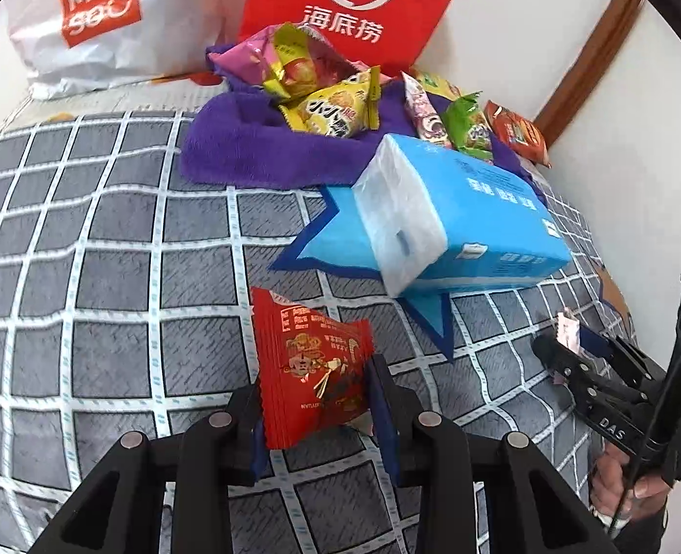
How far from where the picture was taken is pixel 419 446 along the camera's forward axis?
68mm

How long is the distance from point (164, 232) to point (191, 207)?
2.3cm

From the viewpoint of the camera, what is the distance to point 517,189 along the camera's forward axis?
0.619 feet

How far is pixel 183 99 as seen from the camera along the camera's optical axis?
215 millimetres

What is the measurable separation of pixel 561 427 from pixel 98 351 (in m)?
0.277

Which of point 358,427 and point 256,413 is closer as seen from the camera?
point 256,413

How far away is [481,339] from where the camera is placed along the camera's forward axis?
0.175m

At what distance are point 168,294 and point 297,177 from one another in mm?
103

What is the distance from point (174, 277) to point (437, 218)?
4.94 inches

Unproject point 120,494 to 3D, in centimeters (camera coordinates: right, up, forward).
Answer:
(-4.6, -4.6, 3.8)

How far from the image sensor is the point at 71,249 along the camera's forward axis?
0.351ft

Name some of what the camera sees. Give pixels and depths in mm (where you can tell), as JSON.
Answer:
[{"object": "blue tissue pack", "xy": [451, 221], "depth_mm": 132}, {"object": "pink packet", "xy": [567, 331], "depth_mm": 199}, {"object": "purple towel", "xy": [251, 143], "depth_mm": 153}, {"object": "grey checked bedcover", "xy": [109, 250], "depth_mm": 116}, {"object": "white Miniso bag", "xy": [99, 16]}, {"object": "red snack packet", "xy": [314, 370], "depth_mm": 93}]

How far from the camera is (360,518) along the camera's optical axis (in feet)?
0.301

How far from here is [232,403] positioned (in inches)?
3.21

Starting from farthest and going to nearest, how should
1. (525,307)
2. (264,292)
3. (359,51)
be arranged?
1. (359,51)
2. (525,307)
3. (264,292)

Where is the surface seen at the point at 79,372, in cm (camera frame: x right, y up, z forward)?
(-10.6, -3.8, 8.3)

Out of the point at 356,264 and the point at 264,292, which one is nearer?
the point at 264,292

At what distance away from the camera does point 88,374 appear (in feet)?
0.278
